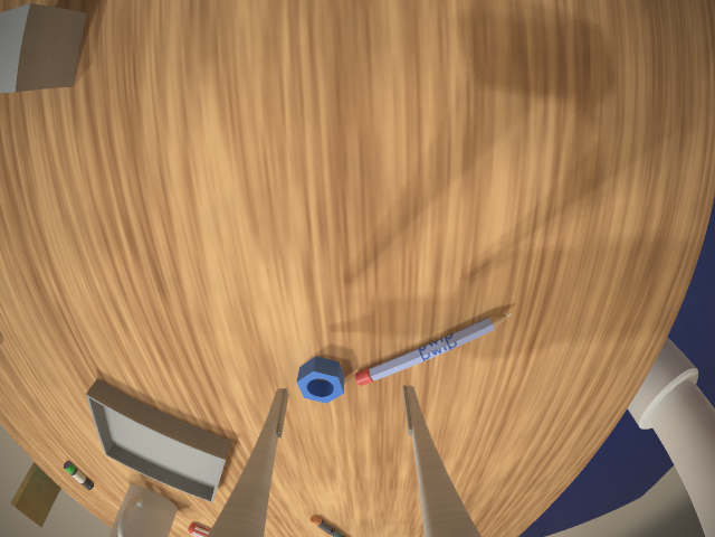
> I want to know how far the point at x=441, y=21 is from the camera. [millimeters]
Around 113 millimeters
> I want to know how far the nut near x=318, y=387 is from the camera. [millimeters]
Around 199 millimeters
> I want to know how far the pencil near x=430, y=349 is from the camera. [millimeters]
Around 183 millimeters
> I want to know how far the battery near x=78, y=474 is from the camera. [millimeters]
Around 333 millimeters
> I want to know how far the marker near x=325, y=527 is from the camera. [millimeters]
Around 319 millimeters
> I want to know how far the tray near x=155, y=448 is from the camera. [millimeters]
Around 257 millimeters
